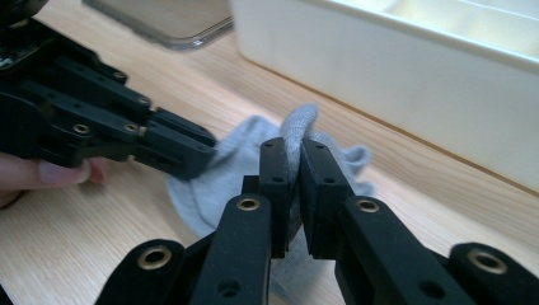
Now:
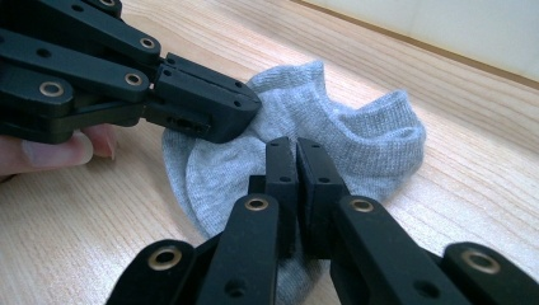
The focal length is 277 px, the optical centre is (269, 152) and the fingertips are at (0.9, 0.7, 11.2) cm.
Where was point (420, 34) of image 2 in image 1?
[338, 96]
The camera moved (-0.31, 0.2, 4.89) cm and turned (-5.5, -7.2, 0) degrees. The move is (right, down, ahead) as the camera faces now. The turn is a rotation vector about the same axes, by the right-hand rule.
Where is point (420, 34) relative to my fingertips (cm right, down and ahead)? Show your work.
Match in image 1: (338, 96)
Lens distortion: small
With the camera's turn undone = (338, 96) rotated by (5.5, 7.2, 0) degrees = (379, 65)
Disparity in x = 379 - 420 = -41 px
Pixels from centre = 379 - 269 = 110 px
Depth = (focal length · move right - pixels from centre · move ahead) / disparity = (277 · (-0.31) - 110 · 4.89) / (-41) = (-85.87 - 537.9) / (-41) = -623.77 / (-41) = 15.2 cm
Right of the camera = (x - centre x) · depth / focal length = (420 - 269) · 15.2 / 277 = 8.3 cm
Down from the camera = (y - centre y) · depth / focal length = (34 - 152) · 15.2 / 277 = -6.5 cm
From the fingertips = (right, down, depth) - fingertips = (8.3, -6.5, 15.2) - (0.9, 0.7, 11.2) = (7.4, -7.2, 4.0) cm
Between the fingers? no
